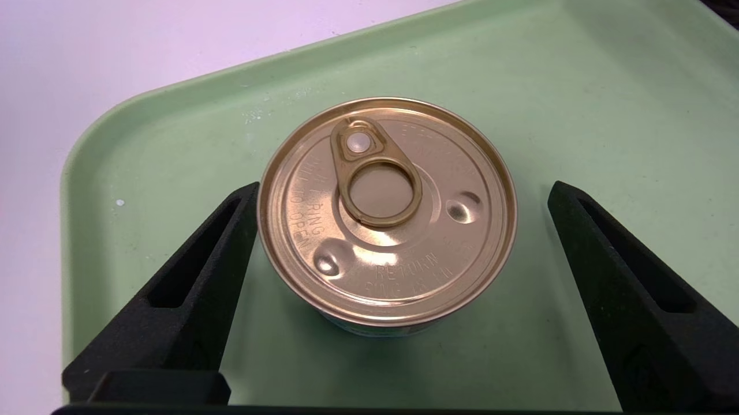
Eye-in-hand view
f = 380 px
Comparing how far pixel 617,143 and pixel 216,230 are from the camera, the nearer is pixel 216,230.
Pixel 275,141 sits 15.1 cm from the camera.
Pixel 477,112 sits 15.4 cm from the camera.
Measured from the camera, the can at 386,214 is 9.8 cm away.
The distance between the lens and pixel 578,250 is 9.9 cm.
Pixel 340,333 has a depth from the camera of 11.7 cm.
The actual distance between pixel 340,333 and pixel 275,141 is close to 8.0 cm.
The can at 386,214 and pixel 39,283 are 12.5 cm apart.
